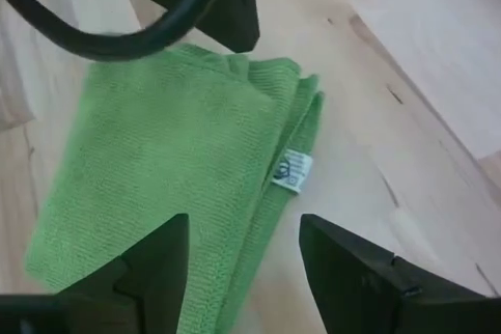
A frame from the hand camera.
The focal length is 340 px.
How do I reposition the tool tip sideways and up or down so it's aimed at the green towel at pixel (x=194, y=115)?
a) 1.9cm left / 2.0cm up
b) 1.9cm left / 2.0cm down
a)
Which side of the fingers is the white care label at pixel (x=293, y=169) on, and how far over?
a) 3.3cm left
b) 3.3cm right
b)
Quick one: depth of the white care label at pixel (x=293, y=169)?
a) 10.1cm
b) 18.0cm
b)
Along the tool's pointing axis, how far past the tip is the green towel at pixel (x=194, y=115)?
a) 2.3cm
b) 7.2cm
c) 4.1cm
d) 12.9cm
b)
